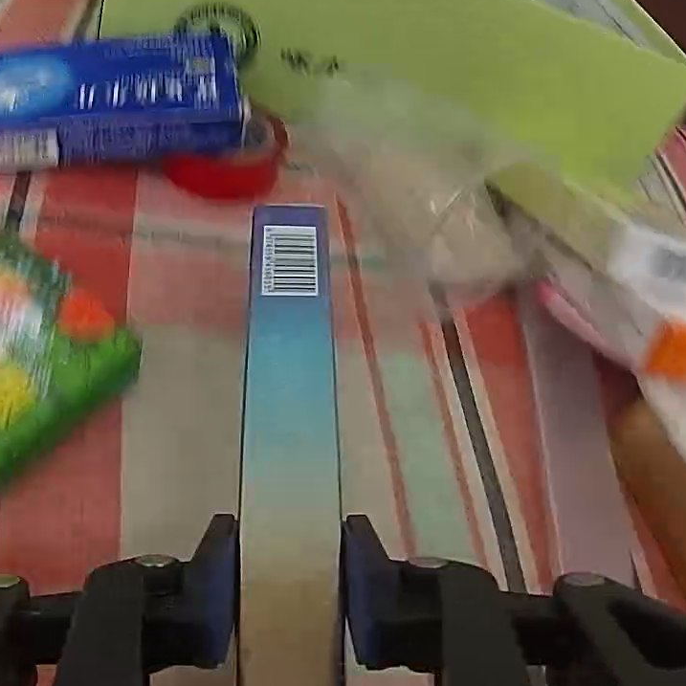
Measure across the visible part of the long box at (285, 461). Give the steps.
True size ~ 1.9 cm
Edges: (241, 461), (338, 461)
Size in pixels = 338 - 241 = 97 px
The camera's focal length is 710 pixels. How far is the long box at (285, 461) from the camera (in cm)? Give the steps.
Depth = focal length * true size / size in pixels = 710 * 1.9 / 97 = 13.9 cm
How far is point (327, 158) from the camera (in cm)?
29.5
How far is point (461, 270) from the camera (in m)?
0.263
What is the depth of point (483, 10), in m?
0.257
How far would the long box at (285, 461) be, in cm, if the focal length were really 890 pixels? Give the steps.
Depth = focal length * true size / size in pixels = 890 * 1.9 / 97 = 17.4 cm
